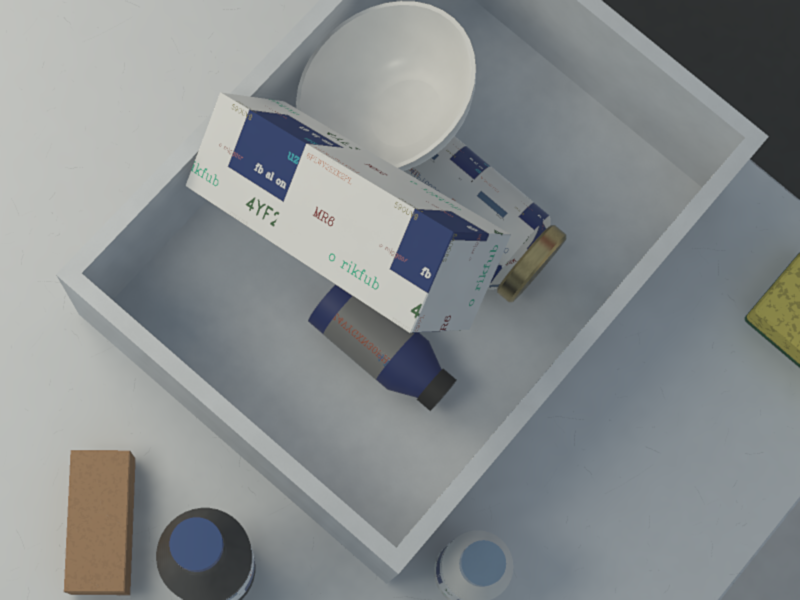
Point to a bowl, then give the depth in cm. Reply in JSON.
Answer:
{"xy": [392, 81], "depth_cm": 114.4}

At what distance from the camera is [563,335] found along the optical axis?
117.8 cm

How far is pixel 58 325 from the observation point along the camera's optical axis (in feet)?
3.790

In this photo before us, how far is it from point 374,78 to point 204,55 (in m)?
0.150

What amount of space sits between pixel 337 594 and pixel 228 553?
0.190m

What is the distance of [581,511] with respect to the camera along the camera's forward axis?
1.151m

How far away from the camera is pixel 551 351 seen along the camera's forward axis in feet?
3.853

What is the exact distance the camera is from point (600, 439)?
3.821 ft

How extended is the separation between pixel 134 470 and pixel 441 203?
12.22 inches

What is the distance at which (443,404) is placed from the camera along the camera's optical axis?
45.64 inches

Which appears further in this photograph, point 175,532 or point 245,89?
point 245,89

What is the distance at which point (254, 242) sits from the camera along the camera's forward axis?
1177mm

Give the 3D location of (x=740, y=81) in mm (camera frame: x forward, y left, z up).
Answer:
(1694, -368, 236)

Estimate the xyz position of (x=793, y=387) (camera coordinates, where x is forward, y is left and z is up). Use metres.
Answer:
(1.185, -0.297, -0.066)

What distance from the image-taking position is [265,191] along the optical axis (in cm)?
103.4

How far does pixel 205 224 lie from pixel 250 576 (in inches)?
11.01

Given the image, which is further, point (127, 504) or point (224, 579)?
point (127, 504)

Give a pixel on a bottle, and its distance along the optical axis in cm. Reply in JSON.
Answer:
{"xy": [206, 556], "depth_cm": 89.7}

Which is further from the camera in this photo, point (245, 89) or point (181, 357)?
point (181, 357)
